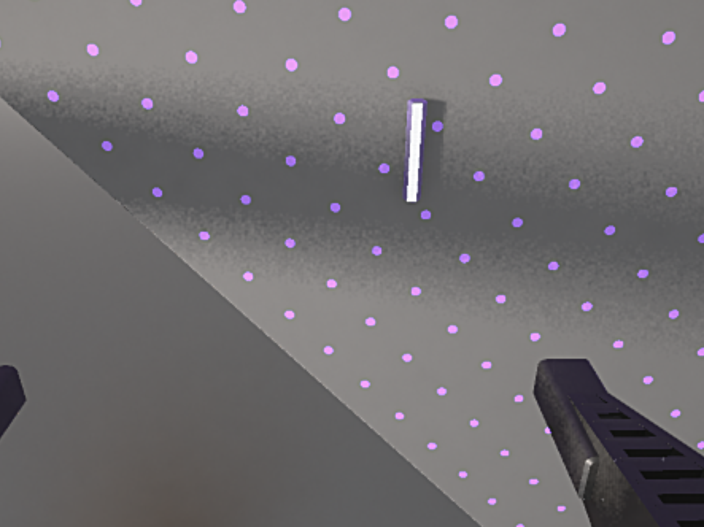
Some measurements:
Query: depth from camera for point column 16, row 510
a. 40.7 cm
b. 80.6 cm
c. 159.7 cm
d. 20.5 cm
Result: c
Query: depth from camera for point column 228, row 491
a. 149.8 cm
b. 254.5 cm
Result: a
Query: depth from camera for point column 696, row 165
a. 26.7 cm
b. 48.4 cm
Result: a
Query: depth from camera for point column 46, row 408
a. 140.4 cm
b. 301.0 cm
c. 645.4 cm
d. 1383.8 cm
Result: a
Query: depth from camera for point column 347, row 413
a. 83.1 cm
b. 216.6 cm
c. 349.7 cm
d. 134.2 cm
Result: d
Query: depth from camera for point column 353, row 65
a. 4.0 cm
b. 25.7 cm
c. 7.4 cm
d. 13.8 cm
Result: b
